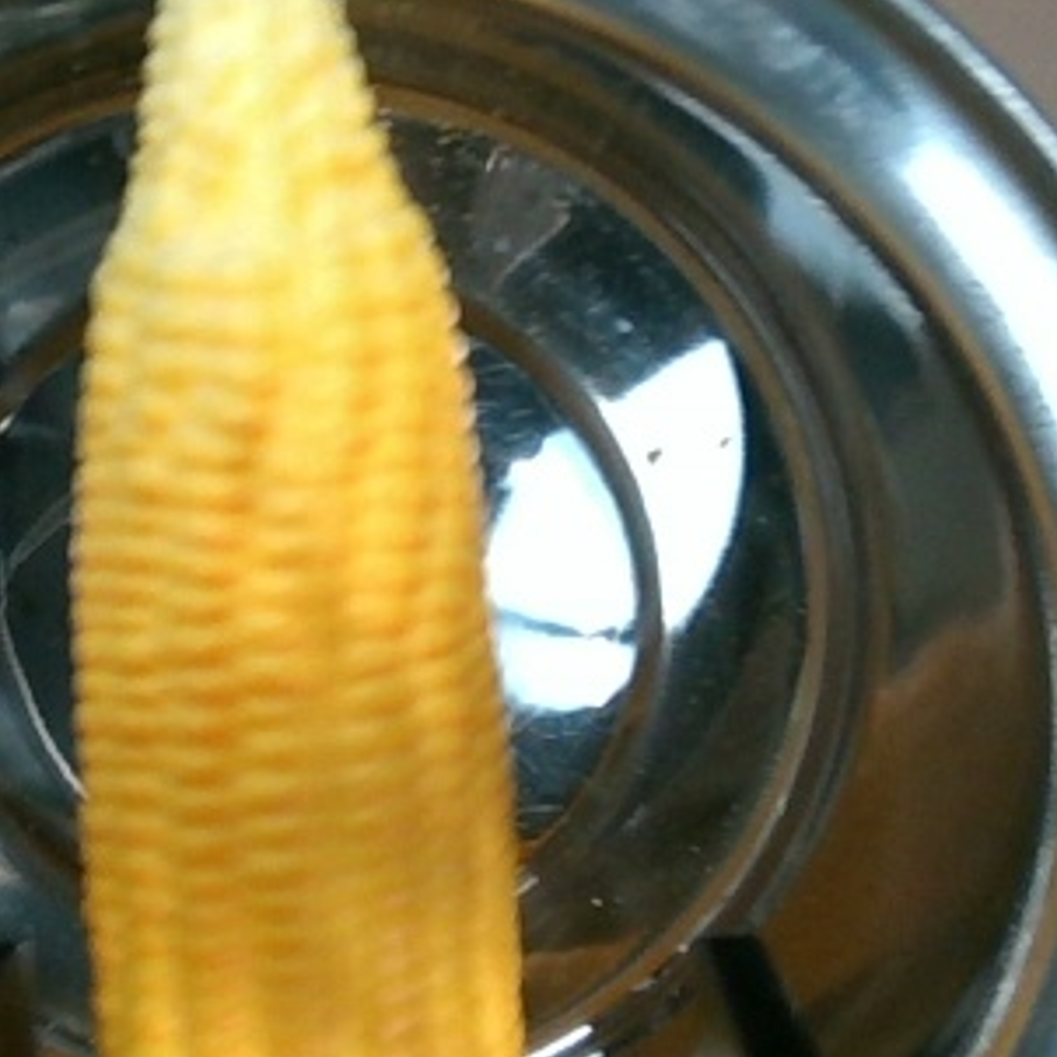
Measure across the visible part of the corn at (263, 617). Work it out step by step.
Physical size ≈ 4.4 cm
Edge pixels: (80, 626), (485, 607)
Apparent size = √((485 - 80)² + (626 - 607)²) = 405 px
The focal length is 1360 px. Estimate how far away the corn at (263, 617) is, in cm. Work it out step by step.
Distance from the camera = focal length · physical size / apparent size = 1360 · 4.4 / 405 = 14.8 cm
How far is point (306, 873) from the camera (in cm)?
14.4
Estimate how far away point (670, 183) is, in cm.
19.2
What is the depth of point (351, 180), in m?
0.14
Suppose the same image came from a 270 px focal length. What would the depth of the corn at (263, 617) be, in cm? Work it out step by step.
Distance from the camera = focal length · physical size / apparent size = 270 · 4.4 / 405 = 2.9 cm
